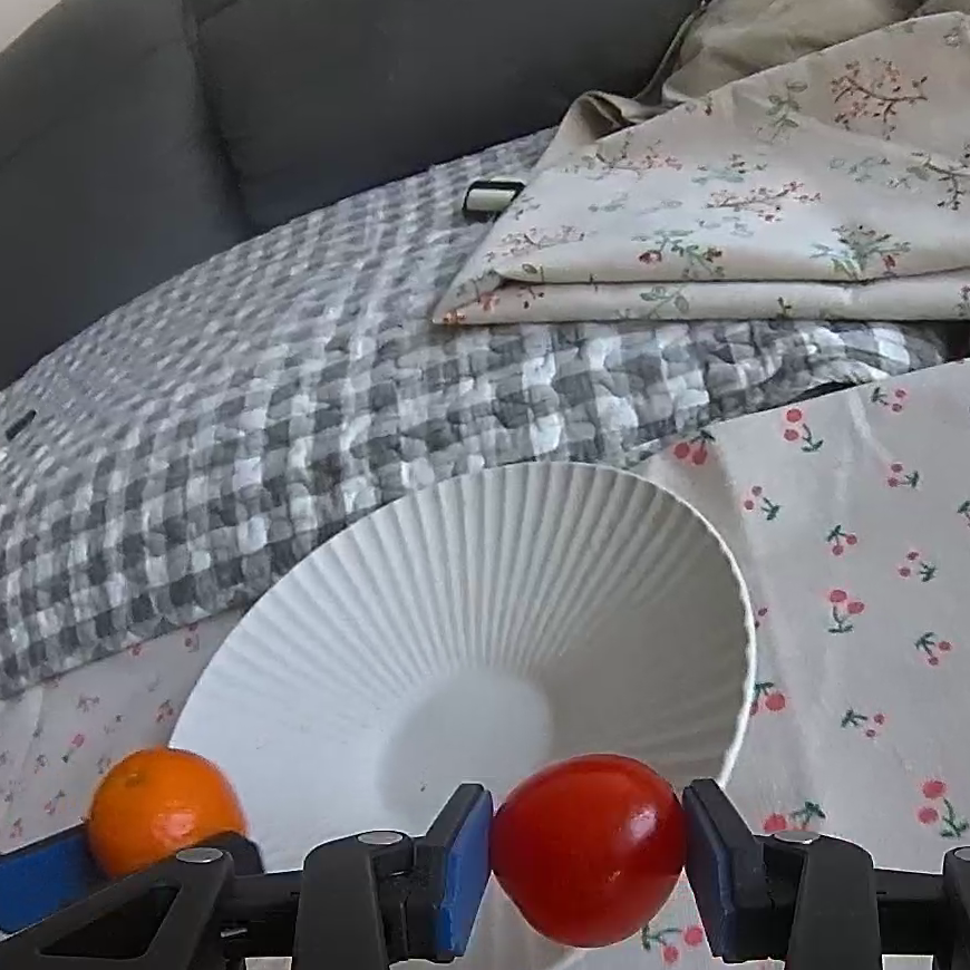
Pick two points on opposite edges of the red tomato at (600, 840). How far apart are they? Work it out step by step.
Actual size ≈ 3.2 cm
Opposite edges: (515, 905), (670, 788)
Size in the image = √((670 - 515)² + (905 - 788)²) = 194 px
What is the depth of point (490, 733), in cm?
28.6
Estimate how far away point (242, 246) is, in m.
0.741
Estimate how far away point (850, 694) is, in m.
0.248
